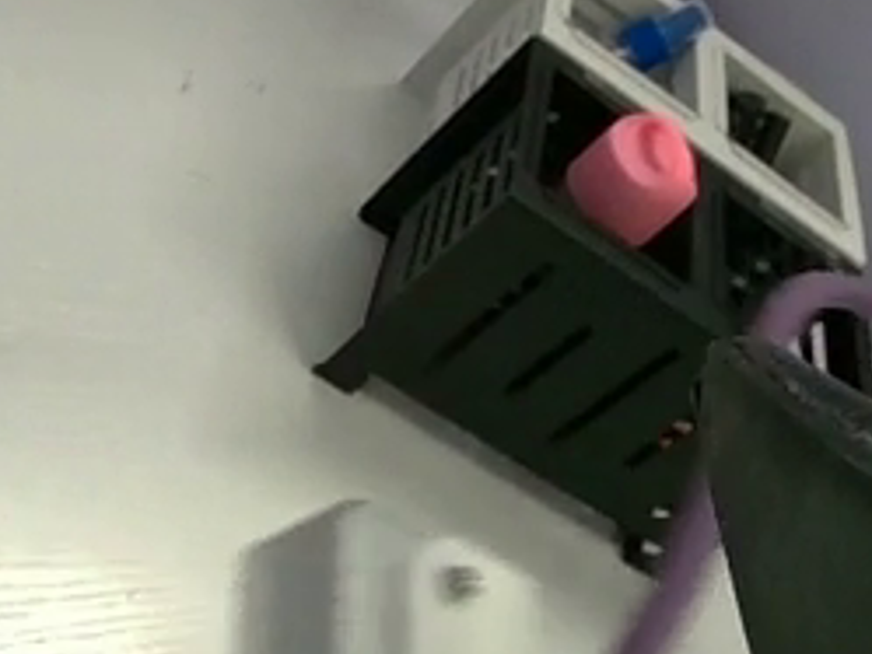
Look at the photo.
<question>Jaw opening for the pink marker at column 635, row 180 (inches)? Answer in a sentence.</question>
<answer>For the pink marker at column 635, row 180, the width is 1.8 in.</answer>
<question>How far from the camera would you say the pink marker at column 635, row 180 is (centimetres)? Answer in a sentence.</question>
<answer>The distance from the camera to the pink marker at column 635, row 180 is 50.8 cm.</answer>
